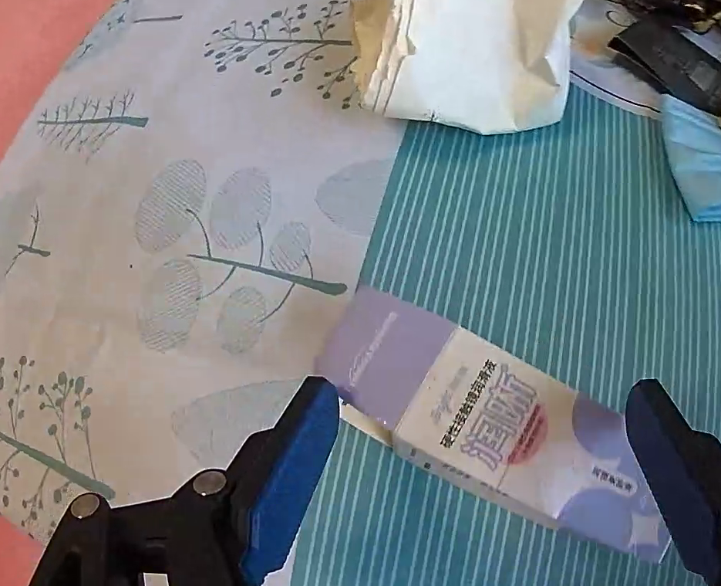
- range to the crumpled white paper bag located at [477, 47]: 16.2 cm
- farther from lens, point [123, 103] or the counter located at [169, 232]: point [123, 103]
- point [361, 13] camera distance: 18.1 cm
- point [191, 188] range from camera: 20.5 cm
